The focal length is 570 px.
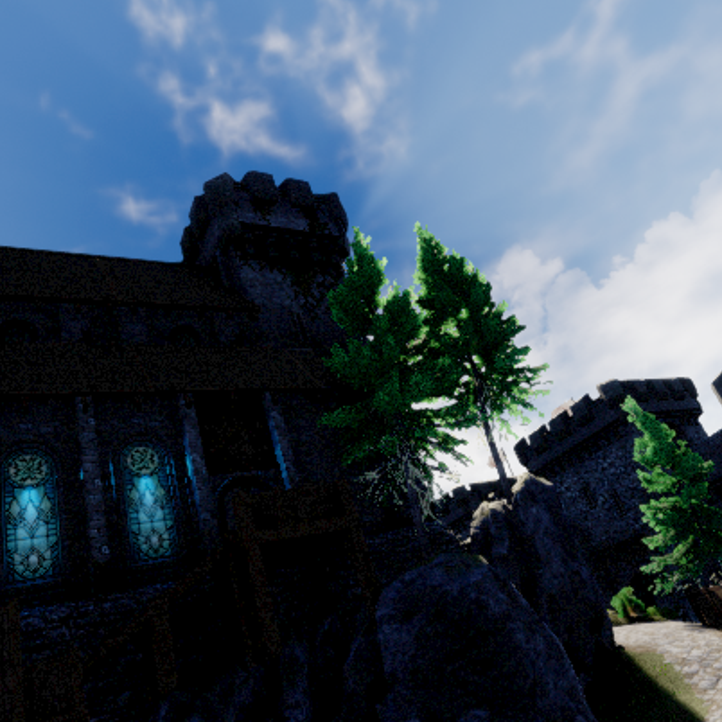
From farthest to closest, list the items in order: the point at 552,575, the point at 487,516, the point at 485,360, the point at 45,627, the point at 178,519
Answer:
the point at 485,360 → the point at 487,516 → the point at 552,575 → the point at 178,519 → the point at 45,627

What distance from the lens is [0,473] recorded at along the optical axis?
615 inches

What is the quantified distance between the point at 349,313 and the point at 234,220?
11.5 meters

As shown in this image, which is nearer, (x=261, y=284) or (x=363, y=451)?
(x=363, y=451)

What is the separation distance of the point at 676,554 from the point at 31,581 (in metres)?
25.7

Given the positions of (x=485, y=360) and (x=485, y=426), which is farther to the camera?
(x=485, y=360)

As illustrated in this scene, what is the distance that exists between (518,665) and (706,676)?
8.41 m

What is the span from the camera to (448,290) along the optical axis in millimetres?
23261

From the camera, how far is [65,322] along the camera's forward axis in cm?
2212

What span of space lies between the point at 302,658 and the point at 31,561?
7454 mm

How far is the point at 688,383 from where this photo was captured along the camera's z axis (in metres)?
47.7

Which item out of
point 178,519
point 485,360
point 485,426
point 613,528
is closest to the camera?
point 178,519

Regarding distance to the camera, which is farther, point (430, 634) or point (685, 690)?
point (685, 690)

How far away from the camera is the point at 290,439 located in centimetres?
2025

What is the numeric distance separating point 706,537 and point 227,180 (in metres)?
28.6

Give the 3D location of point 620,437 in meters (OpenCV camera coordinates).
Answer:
(19.32, 5.75, 41.97)

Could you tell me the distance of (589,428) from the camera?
144ft

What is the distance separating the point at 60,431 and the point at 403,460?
33.9ft

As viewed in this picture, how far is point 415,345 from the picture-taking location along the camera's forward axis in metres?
20.4

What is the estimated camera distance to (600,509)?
43.4 meters

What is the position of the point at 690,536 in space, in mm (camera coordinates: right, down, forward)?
(15122, 8057, 25561)

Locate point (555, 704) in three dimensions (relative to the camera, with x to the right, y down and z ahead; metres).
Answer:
(4.73, 8.33, 13.32)

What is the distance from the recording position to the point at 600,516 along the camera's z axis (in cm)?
4340
